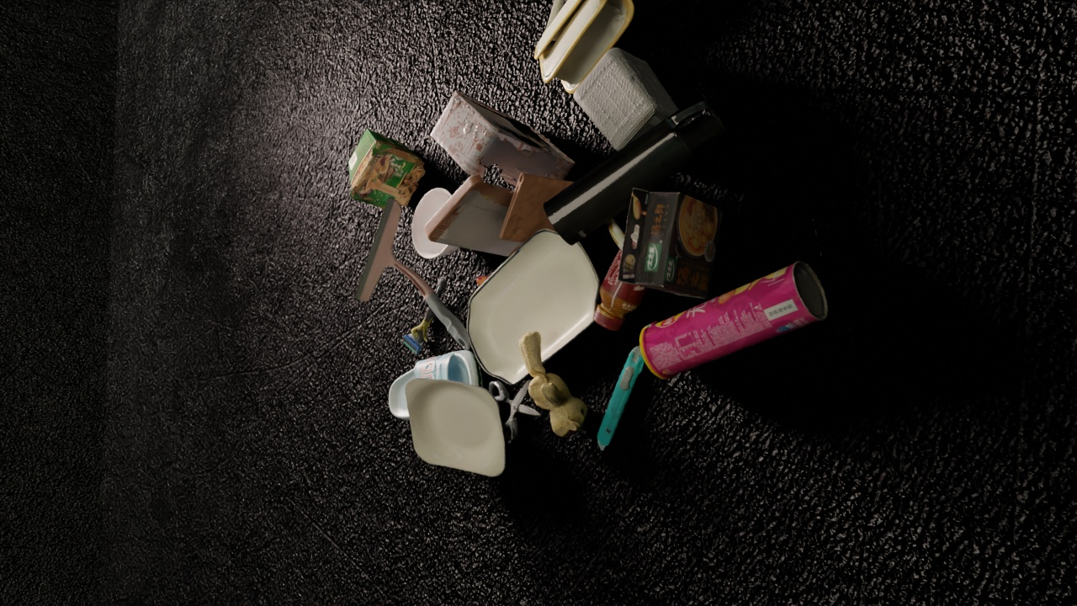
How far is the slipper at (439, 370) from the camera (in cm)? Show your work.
Edges: (388, 402), (475, 360)
True size across the view ≈ 16.0 cm
Size in pixels = √((475 - 388)² + (402 - 360)²) = 97 px
Focal length ≈ 770 px
Distance = focal length × true size / size in pixels = 770 × 16.0 / 97 = 127.0 cm
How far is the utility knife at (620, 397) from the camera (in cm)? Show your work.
Edges: (640, 349), (598, 446)
True size across the view ≈ 14.1 cm
Size in pixels = √((640 - 598)² + (446 - 349)²) = 106 px
Distance = focal length × true size / size in pixels = 770 × 14.1 / 106 = 102.4 cm
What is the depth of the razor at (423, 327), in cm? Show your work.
Edges: (447, 280), (406, 347)
True size across the view ≈ 13.6 cm
Size in pixels = √((447 - 406)² + (347 - 280)²) = 79 px
Distance = focal length × true size / size in pixels = 770 × 13.6 / 79 = 132.6 cm
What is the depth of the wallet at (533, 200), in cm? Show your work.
Edges: (545, 177), (521, 242)
True size across the view ≈ 9.9 cm
Size in pixels = √((545 - 521)² + (242 - 177)²) = 69 px
Distance = focal length × true size / size in pixels = 770 × 9.9 / 69 = 110.5 cm
